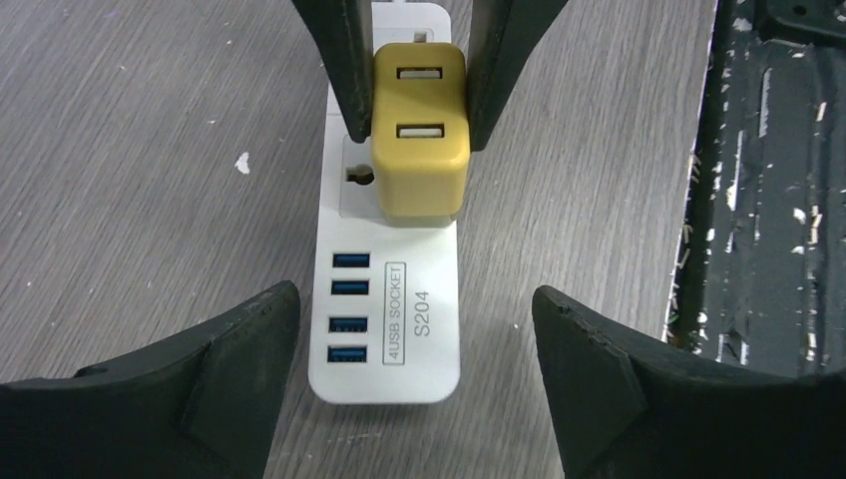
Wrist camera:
The white power strip is the goal: which vertical direction on screen gets the yellow USB plug there?
Answer:
down
Is the yellow USB plug more than 3.7 cm wide?
Answer:
no
